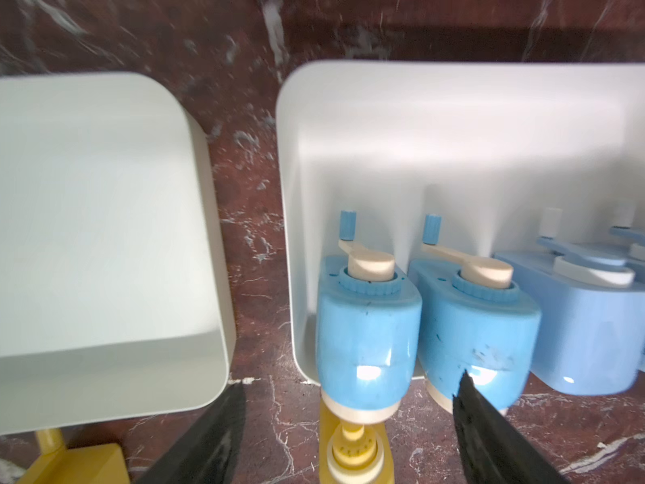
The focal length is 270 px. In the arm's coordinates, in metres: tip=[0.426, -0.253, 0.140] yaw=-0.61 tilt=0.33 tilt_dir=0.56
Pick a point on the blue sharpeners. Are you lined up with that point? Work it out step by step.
Blue sharpeners: pixel (366, 330)
Spot straight below the gripper: (339, 341)
Gap right in the image ≈ 0.012 m
Gap up in the image ≈ 0.006 m
Image right, in the arm's axes = (cos(yaw), sin(yaw)) = (cos(-0.61), sin(-0.61)) = (0.820, -0.573)
Image up, in the arm's axes = (-sin(yaw), cos(yaw)) = (0.573, 0.820)
Move = gap right × image right + gap up × image up = 0.012 × (0.820, -0.573) + 0.006 × (0.573, 0.820) = (0.013, -0.002) m
New position = tip + move = (0.426, -0.253) + (0.013, -0.002) = (0.439, -0.255) m
Distance to move = √(0.013² + (-0.002)²) = 0.013 m
Lined up (within 0.02 m)? 0.013 < 0.02, so yes
